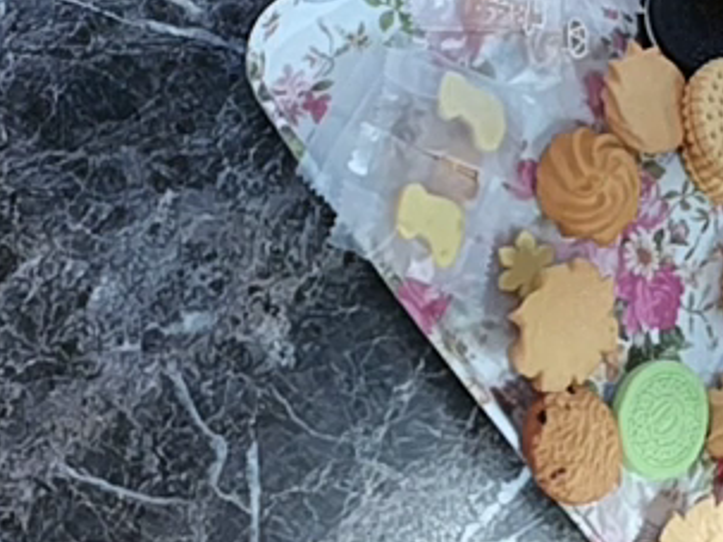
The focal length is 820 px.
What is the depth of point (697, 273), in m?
0.307
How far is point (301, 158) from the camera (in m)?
0.235
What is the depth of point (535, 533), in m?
0.263
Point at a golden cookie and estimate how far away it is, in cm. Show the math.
Location: (588, 170)
Opposite edges: (575, 235), (600, 135)
Size in pixels = sqrt((600 - 575)^2 + (235 - 135)^2) = 103 px
True size: about 3.5 cm
Distance from the camera = focal length * true size / size in pixels = 820 * 3.5 / 103 = 27.9 cm
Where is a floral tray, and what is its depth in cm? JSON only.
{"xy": [662, 266], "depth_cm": 30.0}
